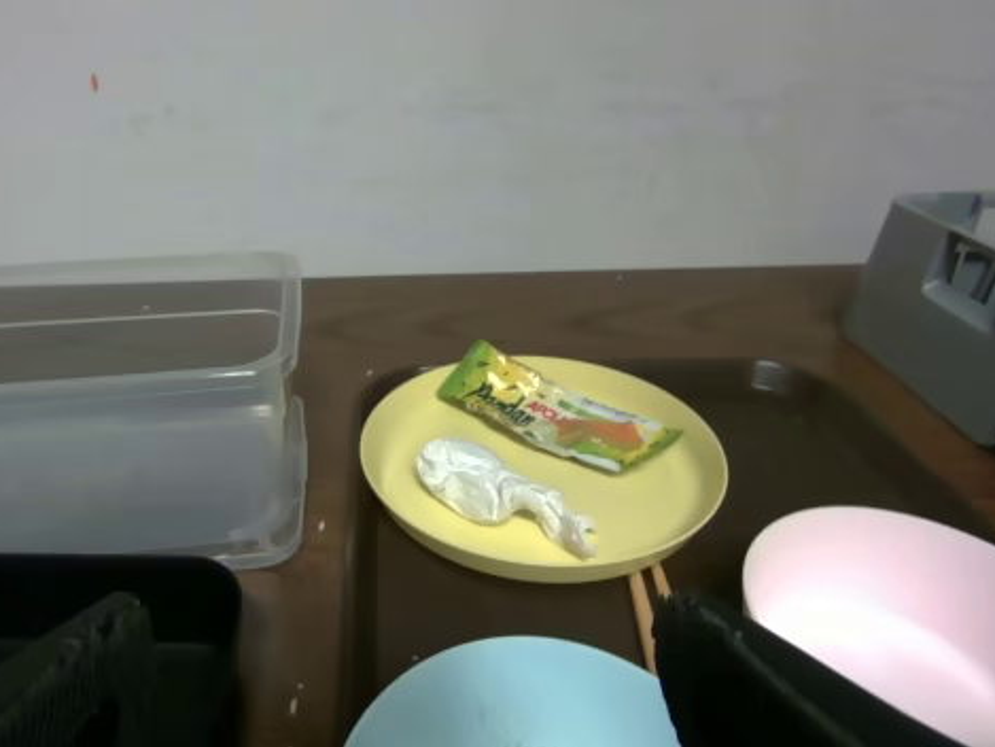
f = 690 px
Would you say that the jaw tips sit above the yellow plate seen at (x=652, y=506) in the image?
No.
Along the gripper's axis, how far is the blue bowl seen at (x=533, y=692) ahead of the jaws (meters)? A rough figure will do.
The blue bowl seen at (x=533, y=692): 0.11 m.
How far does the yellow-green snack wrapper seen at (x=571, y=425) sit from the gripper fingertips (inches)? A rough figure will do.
The yellow-green snack wrapper seen at (x=571, y=425) is 12 in away.
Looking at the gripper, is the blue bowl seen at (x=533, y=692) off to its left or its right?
Should be right.
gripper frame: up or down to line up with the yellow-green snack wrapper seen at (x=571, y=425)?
For pointing at the yellow-green snack wrapper seen at (x=571, y=425), the required vertical shift in the gripper's own frame is down.
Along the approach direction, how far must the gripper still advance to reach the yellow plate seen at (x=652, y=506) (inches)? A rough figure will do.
Around 8 in to go.
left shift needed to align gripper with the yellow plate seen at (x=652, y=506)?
No
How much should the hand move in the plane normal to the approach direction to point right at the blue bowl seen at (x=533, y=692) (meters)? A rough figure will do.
The in-plane displacement from the gripper axis to the blue bowl seen at (x=533, y=692) amounts to 0.05 m to the right and 0.14 m down.
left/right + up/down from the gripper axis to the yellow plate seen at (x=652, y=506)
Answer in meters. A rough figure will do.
The sideways and vertical offset from the gripper's axis to the yellow plate seen at (x=652, y=506) is 0.13 m to the right and 0.13 m down.
